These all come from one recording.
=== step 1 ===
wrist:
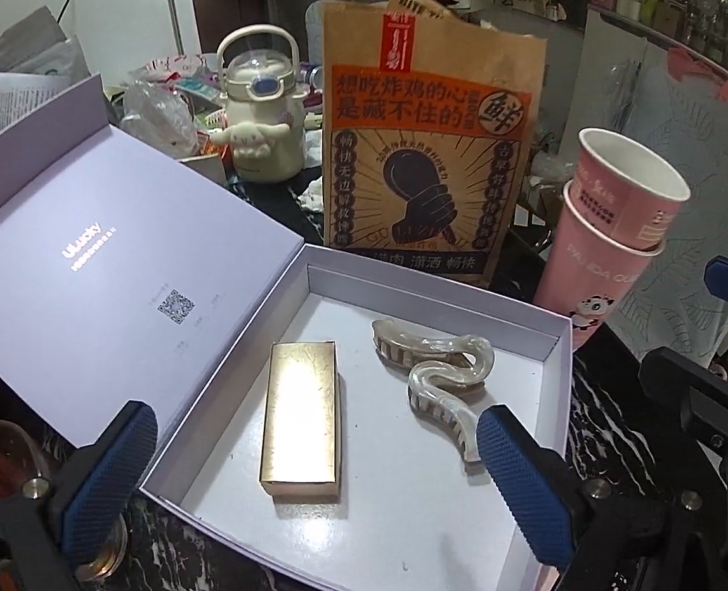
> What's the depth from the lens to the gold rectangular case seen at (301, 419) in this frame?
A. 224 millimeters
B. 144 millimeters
A
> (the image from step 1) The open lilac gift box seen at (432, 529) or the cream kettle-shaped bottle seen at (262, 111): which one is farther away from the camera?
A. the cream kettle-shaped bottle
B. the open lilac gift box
A
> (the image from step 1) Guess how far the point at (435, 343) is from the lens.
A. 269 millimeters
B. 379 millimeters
A
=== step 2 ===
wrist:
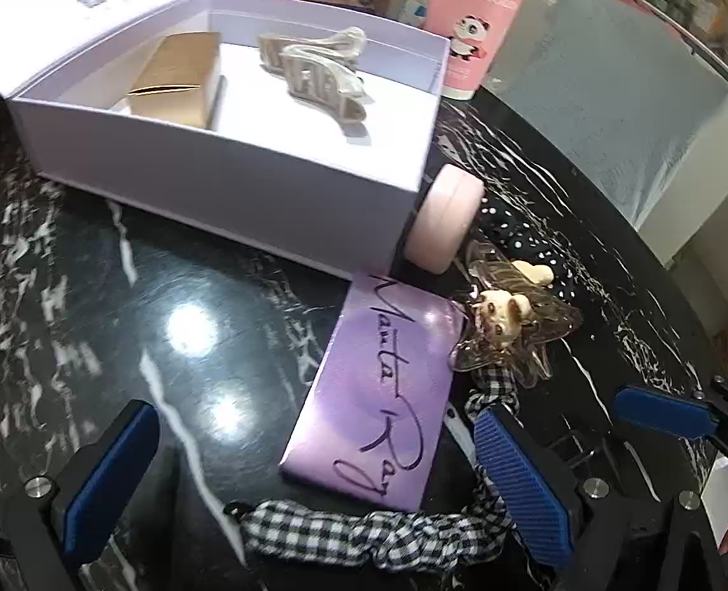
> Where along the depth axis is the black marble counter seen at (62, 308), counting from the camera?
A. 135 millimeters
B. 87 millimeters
A
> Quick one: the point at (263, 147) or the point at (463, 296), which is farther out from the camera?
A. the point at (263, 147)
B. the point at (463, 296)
B
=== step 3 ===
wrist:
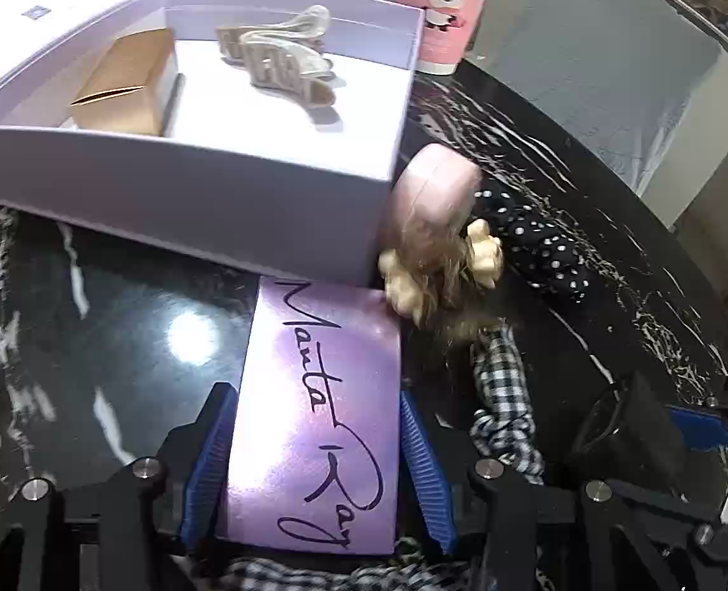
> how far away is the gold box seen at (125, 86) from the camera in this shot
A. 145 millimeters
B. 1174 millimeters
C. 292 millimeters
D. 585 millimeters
A
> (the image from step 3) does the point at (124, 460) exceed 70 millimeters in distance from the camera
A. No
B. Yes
B
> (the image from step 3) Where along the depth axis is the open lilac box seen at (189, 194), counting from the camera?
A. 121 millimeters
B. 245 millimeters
A
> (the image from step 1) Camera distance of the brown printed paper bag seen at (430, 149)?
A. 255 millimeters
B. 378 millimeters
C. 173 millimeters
A
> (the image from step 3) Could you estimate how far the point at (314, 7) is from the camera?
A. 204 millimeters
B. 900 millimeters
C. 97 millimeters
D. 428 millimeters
A
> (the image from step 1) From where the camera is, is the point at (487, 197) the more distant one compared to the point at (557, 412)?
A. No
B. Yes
B
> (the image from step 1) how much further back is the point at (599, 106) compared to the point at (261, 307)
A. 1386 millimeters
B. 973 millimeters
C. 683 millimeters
B
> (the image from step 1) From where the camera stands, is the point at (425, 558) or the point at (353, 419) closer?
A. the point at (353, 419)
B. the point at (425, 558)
B
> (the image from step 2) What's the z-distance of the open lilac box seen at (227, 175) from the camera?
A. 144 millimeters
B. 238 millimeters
A
